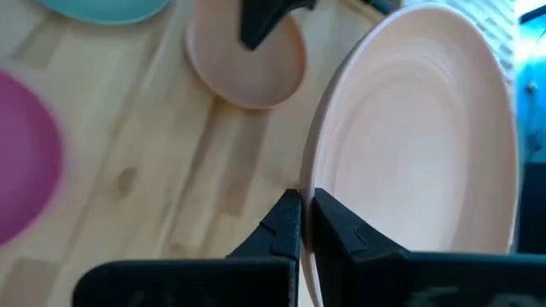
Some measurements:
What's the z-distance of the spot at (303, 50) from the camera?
About 446 mm.
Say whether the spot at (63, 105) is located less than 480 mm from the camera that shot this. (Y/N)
Y.
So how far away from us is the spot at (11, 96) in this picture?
Roughly 289 mm.
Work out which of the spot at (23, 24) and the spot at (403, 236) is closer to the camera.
The spot at (403, 236), by the look of it.
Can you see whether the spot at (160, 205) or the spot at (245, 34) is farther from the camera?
The spot at (160, 205) is the farther one.
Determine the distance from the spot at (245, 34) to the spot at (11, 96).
257 mm
